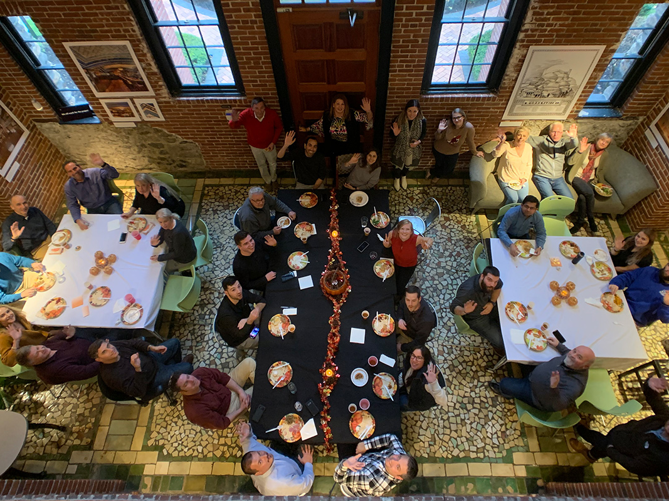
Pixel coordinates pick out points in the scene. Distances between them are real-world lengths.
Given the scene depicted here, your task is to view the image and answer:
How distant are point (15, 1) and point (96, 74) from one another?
1.23 meters

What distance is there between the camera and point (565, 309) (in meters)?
5.09

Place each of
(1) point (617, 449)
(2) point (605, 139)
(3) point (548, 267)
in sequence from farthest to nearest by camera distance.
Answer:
(2) point (605, 139), (3) point (548, 267), (1) point (617, 449)

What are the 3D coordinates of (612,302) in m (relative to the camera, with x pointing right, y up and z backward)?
(3.72, -0.70, -5.07)

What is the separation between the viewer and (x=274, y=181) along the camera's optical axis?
7.89 meters

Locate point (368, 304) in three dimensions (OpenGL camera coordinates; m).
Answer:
(0.47, -0.73, -5.16)

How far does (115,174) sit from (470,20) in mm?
6183

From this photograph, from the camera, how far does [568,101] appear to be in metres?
6.68

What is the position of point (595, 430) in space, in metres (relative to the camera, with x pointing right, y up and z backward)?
(3.62, -2.50, -5.25)

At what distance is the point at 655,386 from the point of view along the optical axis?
4.88 meters

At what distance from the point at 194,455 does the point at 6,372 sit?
8.72 ft

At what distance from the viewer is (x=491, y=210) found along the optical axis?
755 centimetres

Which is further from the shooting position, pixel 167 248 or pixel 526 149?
pixel 526 149

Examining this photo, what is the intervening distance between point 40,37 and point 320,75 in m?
4.54

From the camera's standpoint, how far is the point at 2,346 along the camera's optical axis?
5.01 meters

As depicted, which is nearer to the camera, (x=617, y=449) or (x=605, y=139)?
(x=617, y=449)

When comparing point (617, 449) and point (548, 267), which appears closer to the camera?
point (617, 449)

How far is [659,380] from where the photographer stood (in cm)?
485

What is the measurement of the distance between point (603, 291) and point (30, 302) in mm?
7829

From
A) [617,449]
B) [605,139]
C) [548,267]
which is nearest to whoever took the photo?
[617,449]

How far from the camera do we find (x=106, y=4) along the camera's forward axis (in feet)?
18.1

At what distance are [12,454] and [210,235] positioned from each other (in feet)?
13.4

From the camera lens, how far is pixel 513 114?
6932 mm
